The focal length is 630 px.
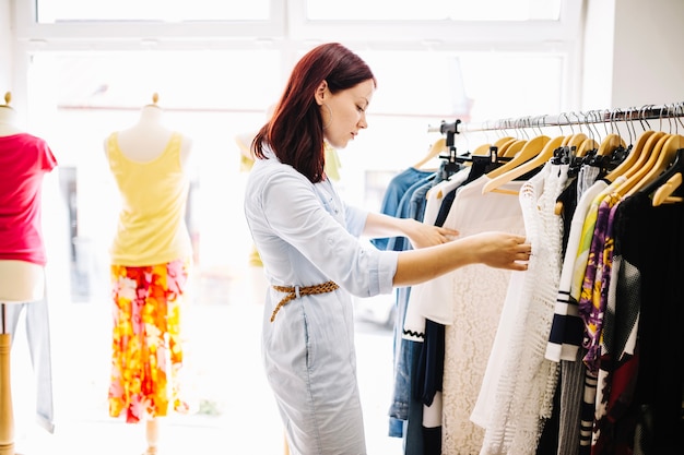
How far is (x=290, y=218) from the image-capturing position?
56.4 inches

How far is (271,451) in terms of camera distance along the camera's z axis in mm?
2982

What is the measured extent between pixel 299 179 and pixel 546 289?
2.02ft

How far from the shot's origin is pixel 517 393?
4.64 ft

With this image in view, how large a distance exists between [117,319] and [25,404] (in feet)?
2.90

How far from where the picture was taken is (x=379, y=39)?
287 cm

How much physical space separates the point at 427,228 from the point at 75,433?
2342 millimetres

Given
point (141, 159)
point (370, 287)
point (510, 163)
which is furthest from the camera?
point (141, 159)

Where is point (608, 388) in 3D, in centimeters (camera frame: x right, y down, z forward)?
(52, 32, 125)

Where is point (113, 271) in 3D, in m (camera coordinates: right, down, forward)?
(-0.97, 0.18, 2.67)

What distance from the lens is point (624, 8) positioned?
98.0 inches

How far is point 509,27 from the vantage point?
2826 millimetres

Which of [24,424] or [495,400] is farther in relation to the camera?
[24,424]

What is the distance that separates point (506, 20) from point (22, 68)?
7.50 feet

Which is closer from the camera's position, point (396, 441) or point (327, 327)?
point (327, 327)

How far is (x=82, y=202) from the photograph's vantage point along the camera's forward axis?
126 inches

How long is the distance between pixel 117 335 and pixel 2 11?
1.61 m

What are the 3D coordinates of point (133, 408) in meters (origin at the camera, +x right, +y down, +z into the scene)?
(-0.89, 0.77, 2.70)

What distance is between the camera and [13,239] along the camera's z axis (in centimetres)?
253

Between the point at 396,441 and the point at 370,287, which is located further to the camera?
the point at 396,441

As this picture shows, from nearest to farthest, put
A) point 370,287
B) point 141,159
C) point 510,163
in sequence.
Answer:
point 370,287 → point 510,163 → point 141,159

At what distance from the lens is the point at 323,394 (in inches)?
60.9

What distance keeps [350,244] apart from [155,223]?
1435 mm
